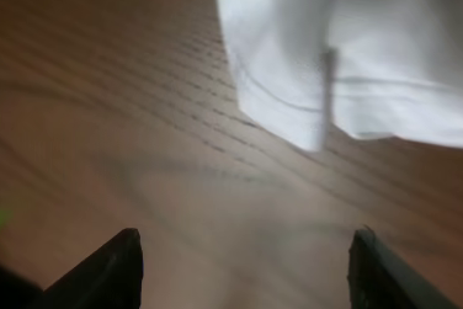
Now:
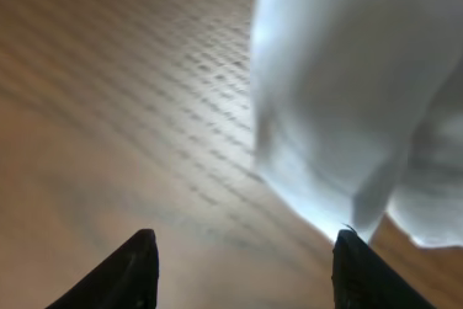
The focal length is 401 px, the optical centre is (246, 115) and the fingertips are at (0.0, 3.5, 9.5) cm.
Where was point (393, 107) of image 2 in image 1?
[302, 45]
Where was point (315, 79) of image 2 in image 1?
[256, 37]
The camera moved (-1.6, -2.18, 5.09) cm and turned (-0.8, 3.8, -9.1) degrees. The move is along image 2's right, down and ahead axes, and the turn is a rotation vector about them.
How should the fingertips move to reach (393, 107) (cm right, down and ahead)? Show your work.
Match in image 1: (302, 45)
Lens distortion: small
Corrected for the turn = (302, 45) rotated by (0.8, -3.8, 9.1) degrees = (286, 47)
Parallax in x = 286 - 393 = -107 px
Pixels from centre = 286 - 246 = 40 px
Depth = (focal length * move right - pixels from centre * move ahead) / parallax = (401 * (-1.6) - 40 * 5.09) / (-107) = (-641.6 - 203.6) / (-107) = -845.2 / (-107) = 7.9 cm
Right of the camera = (x - centre x) * depth / focal length = (393 - 246) * 7.9 / 401 = 2.9 cm
Down from the camera = (y - centre y) * depth / focal length = (107 - 115) * 7.9 / 401 = -0.2 cm
Offset = (right, down, depth) - fingertips = (2.9, -0.2, 7.9) - (0.0, 3.5, 9.5) = (2.9, -3.7, -1.6) cm
Between the fingers? no
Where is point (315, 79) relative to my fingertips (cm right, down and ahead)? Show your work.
Match in image 1: (256, 37)
Lens distortion: small
Corrected for the turn = (256, 37) rotated by (0.8, -3.8, 9.1) degrees = (242, 32)
Parallax in x = 242 - 315 = -73 px
Pixels from centre = 242 - 246 = -4 px
Depth = (focal length * move right - pixels from centre * move ahead) / parallax = (401 * (-1.6) - (-4) * 5.09) / (-73) = (-641.6 - (-20.36)) / (-73) = -621.24 / (-73) = 8.5 cm
Right of the camera = (x - centre x) * depth / focal length = (315 - 246) * 8.5 / 401 = 1.5 cm
Down from the camera = (y - centre y) * depth / focal length = (79 - 115) * 8.5 / 401 = -0.8 cm
Offset = (right, down, depth) - fingertips = (1.5, -0.8, 8.5) - (0.0, 3.5, 9.5) = (1.5, -4.3, -1.0) cm
Between the fingers? no
